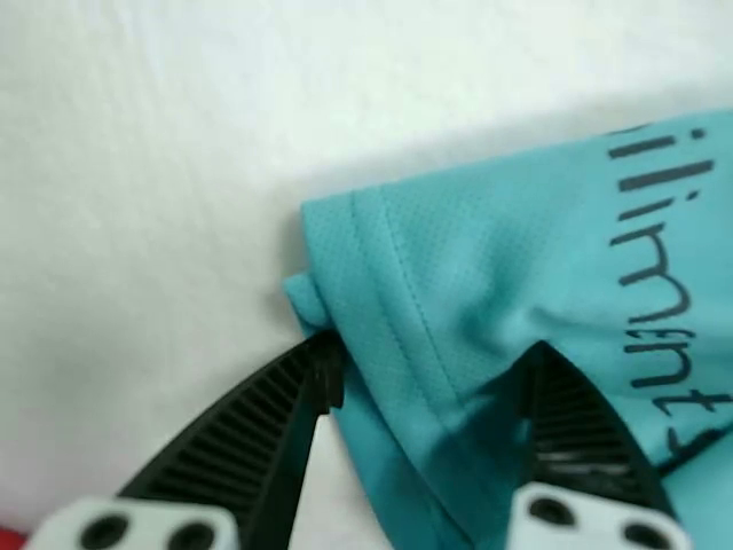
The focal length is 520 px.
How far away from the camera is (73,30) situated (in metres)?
0.11

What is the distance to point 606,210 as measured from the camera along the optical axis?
0.10 m

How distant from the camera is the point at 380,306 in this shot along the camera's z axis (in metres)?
0.11

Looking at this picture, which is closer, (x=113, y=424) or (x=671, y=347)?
(x=671, y=347)

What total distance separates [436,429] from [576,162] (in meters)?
0.06

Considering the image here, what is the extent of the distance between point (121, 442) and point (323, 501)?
56 mm

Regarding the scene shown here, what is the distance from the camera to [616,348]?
4.49 inches

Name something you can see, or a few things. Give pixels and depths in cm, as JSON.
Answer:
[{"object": "teal shirt", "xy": [458, 264], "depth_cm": 10.4}]

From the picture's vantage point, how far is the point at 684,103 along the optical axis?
0.382 ft

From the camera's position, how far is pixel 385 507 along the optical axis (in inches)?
5.03

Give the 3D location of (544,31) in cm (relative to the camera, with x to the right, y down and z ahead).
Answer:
(3.9, -5.3, 11.4)

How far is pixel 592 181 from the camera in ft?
0.33

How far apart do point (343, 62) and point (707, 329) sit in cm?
9.5

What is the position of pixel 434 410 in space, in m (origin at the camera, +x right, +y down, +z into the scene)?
(0.015, 0.031, 0.117)

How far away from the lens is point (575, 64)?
0.377 feet

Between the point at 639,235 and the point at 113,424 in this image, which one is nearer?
the point at 639,235

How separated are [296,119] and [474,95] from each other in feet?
0.13
